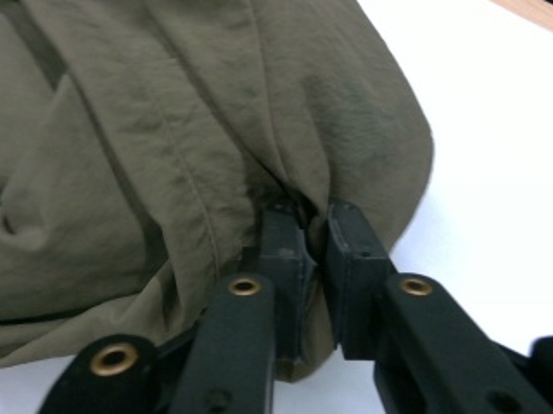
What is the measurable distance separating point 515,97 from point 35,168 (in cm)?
28.6

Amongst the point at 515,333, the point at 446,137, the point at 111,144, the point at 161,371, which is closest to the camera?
the point at 161,371

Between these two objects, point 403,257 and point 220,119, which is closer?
point 220,119

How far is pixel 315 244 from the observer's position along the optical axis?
0.10 meters

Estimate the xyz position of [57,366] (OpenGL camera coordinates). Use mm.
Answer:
(-84, -62, -144)

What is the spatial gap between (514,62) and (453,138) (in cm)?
10.6

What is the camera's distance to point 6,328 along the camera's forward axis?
99 millimetres

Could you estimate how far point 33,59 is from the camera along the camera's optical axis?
0.10m

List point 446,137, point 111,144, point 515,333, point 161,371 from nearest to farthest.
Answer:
point 161,371 < point 111,144 < point 515,333 < point 446,137

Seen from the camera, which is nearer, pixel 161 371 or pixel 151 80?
pixel 161 371

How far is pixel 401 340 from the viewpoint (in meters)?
0.06

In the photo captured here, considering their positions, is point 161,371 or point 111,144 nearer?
point 161,371

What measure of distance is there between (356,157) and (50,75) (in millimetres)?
88

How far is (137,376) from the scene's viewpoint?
54 mm

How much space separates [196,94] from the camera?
0.320ft

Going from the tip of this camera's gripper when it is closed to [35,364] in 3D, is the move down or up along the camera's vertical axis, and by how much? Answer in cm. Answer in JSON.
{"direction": "down", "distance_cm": 5.6}

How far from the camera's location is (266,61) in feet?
0.32

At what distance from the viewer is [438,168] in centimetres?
21.7

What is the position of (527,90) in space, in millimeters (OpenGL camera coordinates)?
(177, 82, -262)

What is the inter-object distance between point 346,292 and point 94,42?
0.284 feet

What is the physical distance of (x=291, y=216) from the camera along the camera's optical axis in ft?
0.31

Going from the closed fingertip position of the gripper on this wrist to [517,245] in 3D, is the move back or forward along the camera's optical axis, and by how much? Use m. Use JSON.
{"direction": "forward", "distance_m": 0.080}

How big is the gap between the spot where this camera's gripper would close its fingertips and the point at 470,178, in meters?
0.15

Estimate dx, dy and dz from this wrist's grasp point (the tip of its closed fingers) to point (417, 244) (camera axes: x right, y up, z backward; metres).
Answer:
(0.062, -0.012, -0.077)

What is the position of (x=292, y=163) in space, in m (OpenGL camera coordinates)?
(0.004, 0.011, -0.098)

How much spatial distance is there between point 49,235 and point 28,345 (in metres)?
0.03

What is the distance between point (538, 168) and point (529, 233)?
0.166 ft
